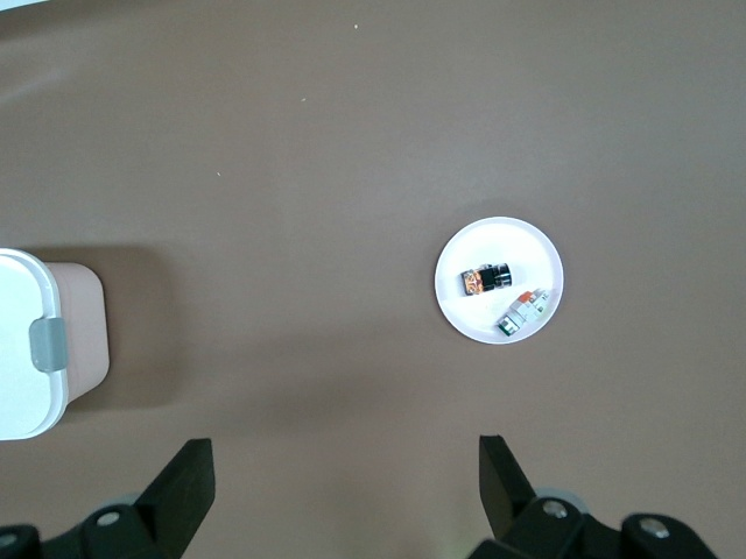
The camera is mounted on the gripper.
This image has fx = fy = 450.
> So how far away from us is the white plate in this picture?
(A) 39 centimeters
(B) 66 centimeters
B
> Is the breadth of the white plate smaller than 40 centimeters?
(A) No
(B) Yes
B
